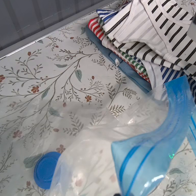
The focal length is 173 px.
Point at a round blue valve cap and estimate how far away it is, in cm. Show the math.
Location: (46, 169)
Opposite edges: (35, 165), (54, 172)
Size in the image = √((54 - 35)² + (172 - 165)²) = 20 px
Actual size ≈ 3.1 cm
Distance from the camera = focal length × actual size / size in the image = 173 × 3.1 / 20 = 26.8 cm
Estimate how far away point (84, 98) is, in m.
0.35
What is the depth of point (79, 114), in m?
0.33
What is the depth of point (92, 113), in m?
0.34
